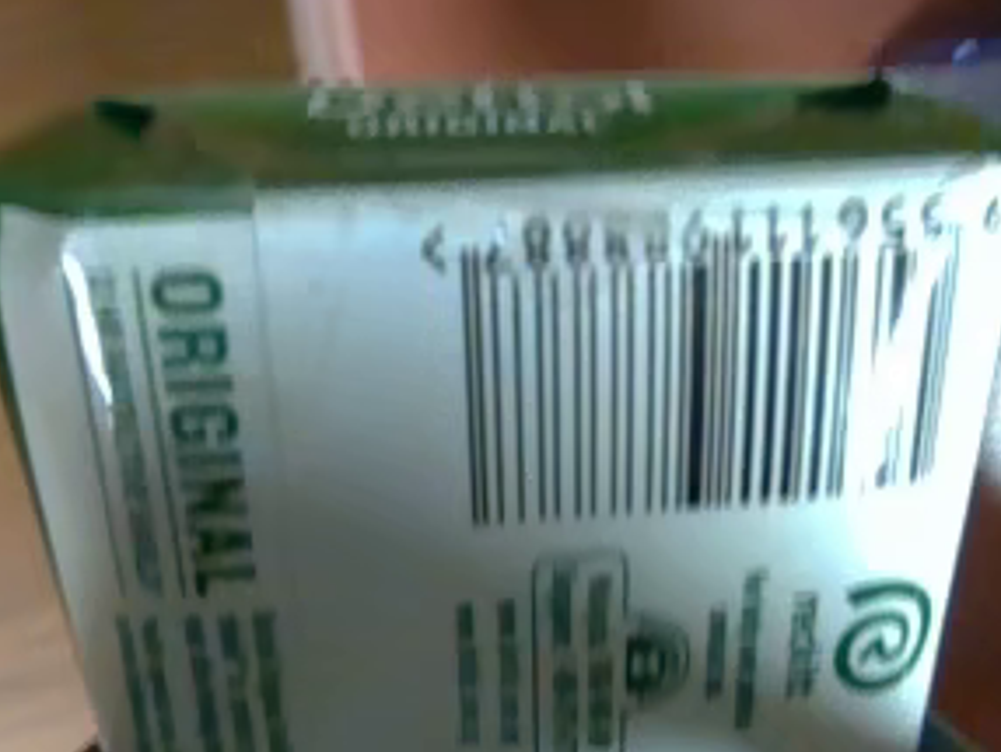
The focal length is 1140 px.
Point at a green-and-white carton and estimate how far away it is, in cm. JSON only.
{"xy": [498, 365], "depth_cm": 5.6}
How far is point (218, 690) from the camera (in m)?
0.06
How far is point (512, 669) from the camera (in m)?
0.06
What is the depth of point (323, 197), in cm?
5.2
